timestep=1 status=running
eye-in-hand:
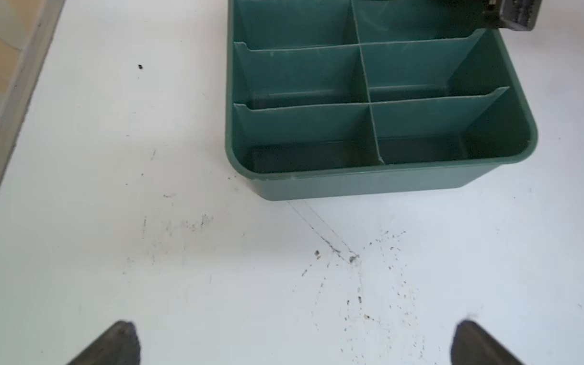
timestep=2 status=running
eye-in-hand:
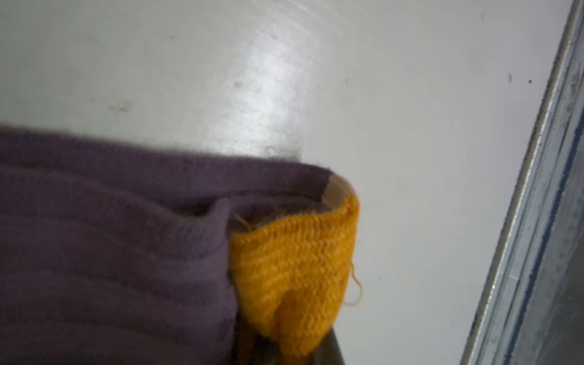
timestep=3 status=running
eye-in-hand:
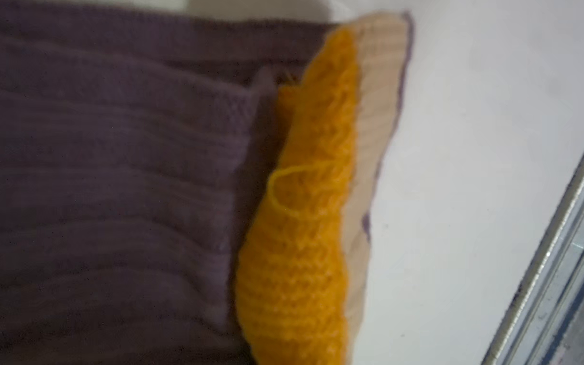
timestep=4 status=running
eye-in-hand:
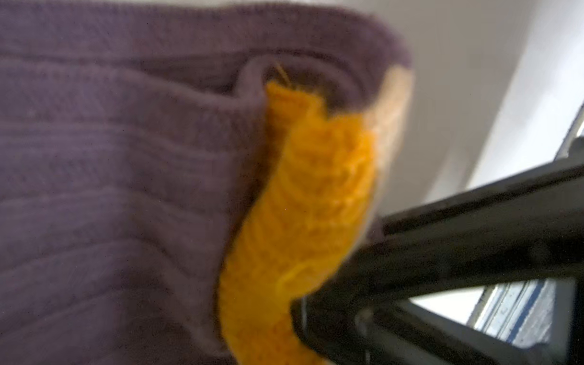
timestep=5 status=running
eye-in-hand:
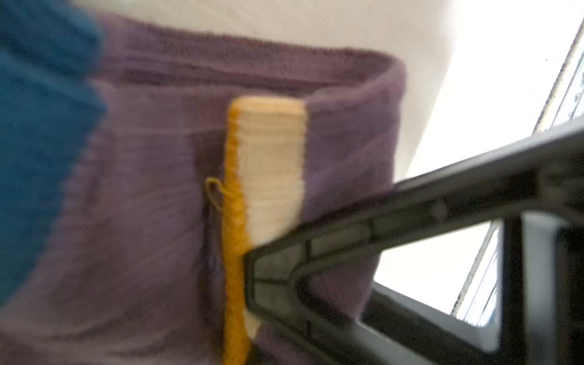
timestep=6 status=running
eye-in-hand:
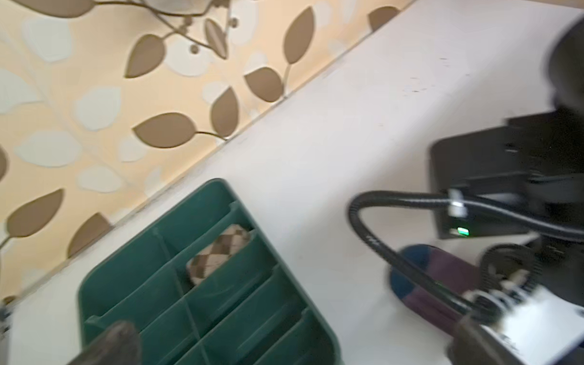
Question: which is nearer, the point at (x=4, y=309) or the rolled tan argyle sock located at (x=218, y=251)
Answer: the rolled tan argyle sock located at (x=218, y=251)

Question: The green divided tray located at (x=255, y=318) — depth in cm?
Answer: approx. 39.7cm

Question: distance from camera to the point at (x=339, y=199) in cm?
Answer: approx. 49.1cm

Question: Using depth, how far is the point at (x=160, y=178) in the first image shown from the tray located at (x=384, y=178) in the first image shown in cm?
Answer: approx. 21.5cm

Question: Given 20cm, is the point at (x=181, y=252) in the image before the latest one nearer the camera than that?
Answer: yes

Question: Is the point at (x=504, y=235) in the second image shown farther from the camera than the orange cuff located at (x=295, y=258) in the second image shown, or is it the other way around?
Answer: the point at (x=504, y=235) in the second image shown

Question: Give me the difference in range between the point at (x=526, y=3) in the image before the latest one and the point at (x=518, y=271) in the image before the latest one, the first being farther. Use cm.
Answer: approx. 7.3cm

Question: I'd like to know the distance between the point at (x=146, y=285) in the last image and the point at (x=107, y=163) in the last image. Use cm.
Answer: approx. 26.6cm

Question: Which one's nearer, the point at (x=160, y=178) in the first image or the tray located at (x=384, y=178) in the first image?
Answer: the tray located at (x=384, y=178) in the first image

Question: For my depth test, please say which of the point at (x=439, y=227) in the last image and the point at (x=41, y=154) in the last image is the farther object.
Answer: the point at (x=41, y=154) in the last image

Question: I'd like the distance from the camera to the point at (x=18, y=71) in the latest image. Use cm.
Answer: approx. 45.6cm

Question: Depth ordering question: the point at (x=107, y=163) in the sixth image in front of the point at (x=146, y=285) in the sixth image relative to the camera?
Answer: no

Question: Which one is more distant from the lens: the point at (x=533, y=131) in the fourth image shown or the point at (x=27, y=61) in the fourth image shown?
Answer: the point at (x=533, y=131) in the fourth image shown

